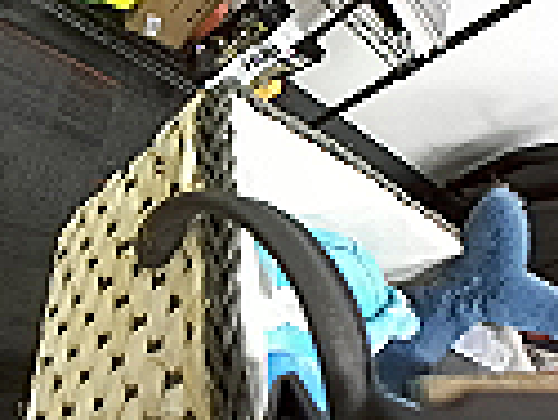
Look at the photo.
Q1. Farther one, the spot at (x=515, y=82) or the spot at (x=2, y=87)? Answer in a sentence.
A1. As for the spot at (x=515, y=82) and the spot at (x=2, y=87), the farther away is the spot at (x=515, y=82).

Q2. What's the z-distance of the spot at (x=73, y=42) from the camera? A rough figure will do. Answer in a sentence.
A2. The camera is separated from the spot at (x=73, y=42) by 1.00 metres.

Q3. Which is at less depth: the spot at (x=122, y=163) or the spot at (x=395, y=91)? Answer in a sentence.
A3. Of the spot at (x=395, y=91) and the spot at (x=122, y=163), the one nearer the lens is the spot at (x=122, y=163).

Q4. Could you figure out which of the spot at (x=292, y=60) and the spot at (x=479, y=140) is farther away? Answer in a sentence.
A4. Depth comparison of the spot at (x=292, y=60) and the spot at (x=479, y=140): the farther is the spot at (x=479, y=140).

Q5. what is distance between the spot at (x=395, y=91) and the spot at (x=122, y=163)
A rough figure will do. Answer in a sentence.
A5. The vector from the spot at (x=395, y=91) to the spot at (x=122, y=163) has a length of 1.06 metres.

